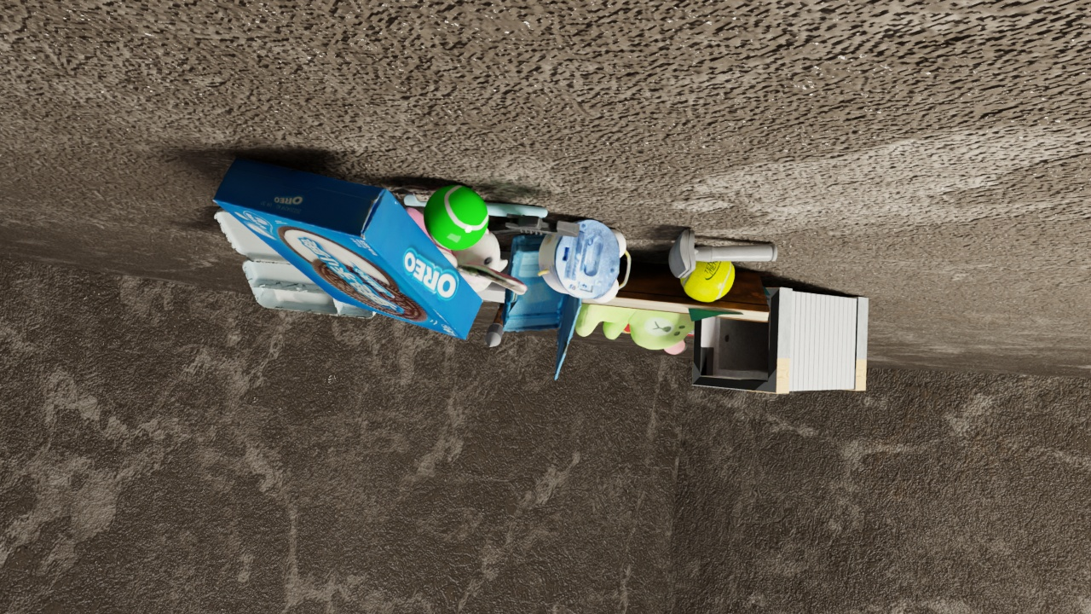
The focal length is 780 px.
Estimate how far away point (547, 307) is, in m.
0.99
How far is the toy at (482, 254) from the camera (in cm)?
92.5
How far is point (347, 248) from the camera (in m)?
0.80
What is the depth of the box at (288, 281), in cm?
111.0
